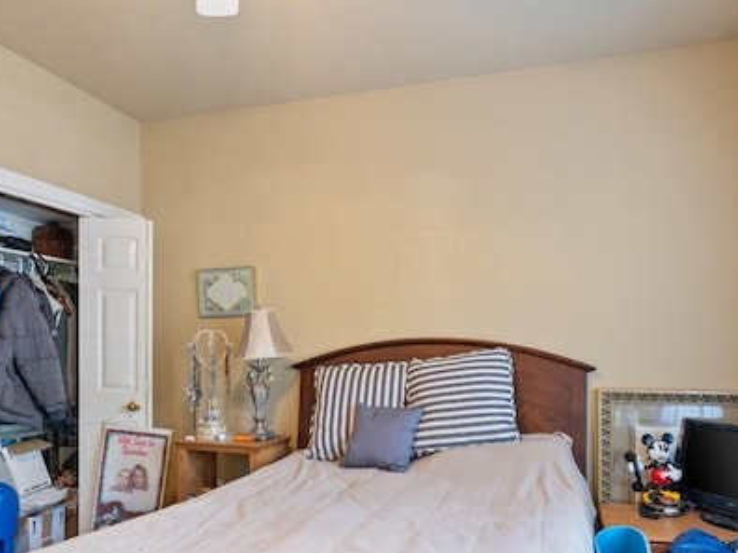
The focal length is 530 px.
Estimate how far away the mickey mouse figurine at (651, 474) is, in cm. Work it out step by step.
Endpoints: (646, 433), (663, 517)
Physical size ≈ 37.5 cm
Size in the image = √((663 − 646)² + (517 − 433)²) = 86 px
Depth = focal length × physical size ÷ size in the image = 530 × 37.5 ÷ 86 = 231.1 cm
